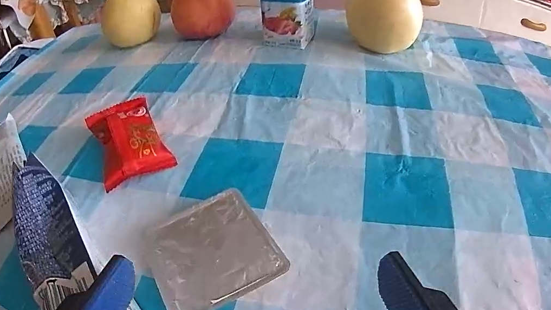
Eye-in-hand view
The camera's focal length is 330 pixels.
(1) If depth keying removed only the more distant of the red apple and the square silver foil packet at column 216, row 254, would the square silver foil packet at column 216, row 254 disappear from the picture?
Solution: no
(2) If both were identical tools, which would look smaller to this wrist camera, the red apple or the red snack wrapper?
Solution: the red apple
(3) Would pulling the red snack wrapper toward the square silver foil packet at column 216, row 254 mean dragging it to the right in the image?
Solution: yes
(4) Moving the red snack wrapper away from the photo's centre by pulling: which side is the puller on, left or right?
Solution: left
(5) Would you be wrong to say the dark blue foil bag at column 50, row 238 is in neither the centre nor the left of the picture?
Solution: yes
(6) Which of the red apple or the square silver foil packet at column 216, row 254 would a wiper moving upward from the image's bottom border reach sooner?
Solution: the square silver foil packet
